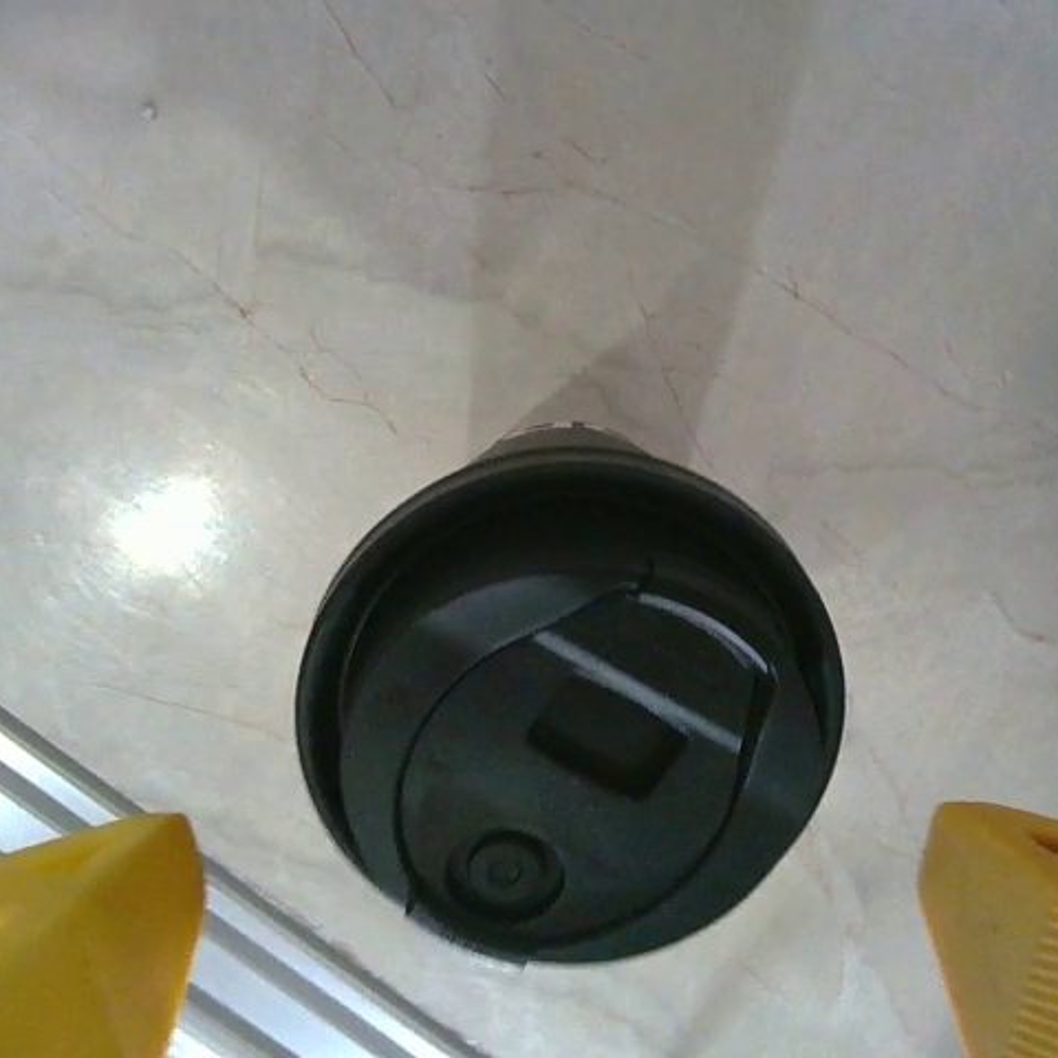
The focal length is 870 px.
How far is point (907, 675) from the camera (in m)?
0.261
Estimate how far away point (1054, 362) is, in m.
0.232
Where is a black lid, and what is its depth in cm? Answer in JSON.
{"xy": [571, 695], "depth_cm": 12.4}
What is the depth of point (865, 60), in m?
0.212
